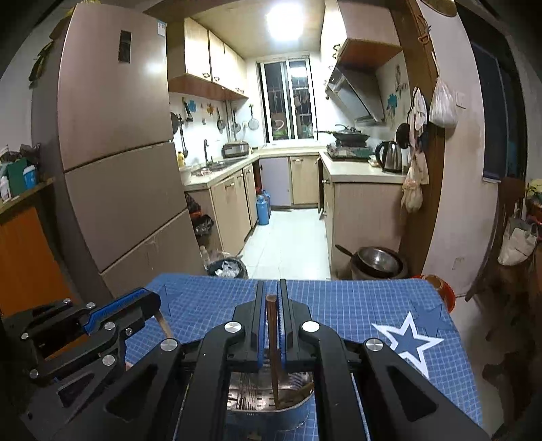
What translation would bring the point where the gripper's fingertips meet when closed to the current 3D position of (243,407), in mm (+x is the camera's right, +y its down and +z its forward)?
(-40, 221, 92)

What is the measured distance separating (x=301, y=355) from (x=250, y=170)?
2.285 metres

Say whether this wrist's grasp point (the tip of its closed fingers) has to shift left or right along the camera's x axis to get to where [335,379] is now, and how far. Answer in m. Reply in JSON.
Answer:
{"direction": "right", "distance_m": 0.020}

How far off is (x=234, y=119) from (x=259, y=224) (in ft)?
5.397

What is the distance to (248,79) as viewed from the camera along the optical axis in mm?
2467

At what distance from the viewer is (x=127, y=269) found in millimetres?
626

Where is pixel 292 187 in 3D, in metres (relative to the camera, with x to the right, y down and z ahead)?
(0.298, -0.576, 2.701)

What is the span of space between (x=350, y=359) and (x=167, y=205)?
0.932 m

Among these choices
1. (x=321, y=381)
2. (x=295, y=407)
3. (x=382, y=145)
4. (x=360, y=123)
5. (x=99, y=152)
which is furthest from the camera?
(x=360, y=123)

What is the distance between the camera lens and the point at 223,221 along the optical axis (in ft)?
5.203

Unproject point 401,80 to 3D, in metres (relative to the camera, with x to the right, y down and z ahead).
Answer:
(0.878, -1.010, 0.909)

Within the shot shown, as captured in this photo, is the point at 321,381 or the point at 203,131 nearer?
the point at 321,381

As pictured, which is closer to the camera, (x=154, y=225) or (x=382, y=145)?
(x=154, y=225)

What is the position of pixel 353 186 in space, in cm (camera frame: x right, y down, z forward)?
(50.2, -26.9, 116.4)

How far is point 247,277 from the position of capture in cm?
136.9

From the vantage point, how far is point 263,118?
9.051 feet

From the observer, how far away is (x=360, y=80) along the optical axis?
130.8cm

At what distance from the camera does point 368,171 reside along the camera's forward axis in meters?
1.217

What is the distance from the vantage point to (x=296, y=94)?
8.613ft

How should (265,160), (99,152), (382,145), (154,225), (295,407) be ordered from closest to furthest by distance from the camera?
(295,407)
(99,152)
(154,225)
(382,145)
(265,160)

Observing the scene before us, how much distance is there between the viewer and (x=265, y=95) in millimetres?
2671

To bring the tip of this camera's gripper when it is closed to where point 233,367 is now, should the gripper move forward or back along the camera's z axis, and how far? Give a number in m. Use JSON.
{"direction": "back", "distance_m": 0.063}

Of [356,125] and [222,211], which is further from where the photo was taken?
[356,125]

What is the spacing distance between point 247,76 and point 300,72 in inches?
31.24

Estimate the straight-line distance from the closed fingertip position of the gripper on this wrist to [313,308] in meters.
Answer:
0.316

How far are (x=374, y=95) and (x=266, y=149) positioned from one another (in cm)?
174.8

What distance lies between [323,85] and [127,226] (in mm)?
3014
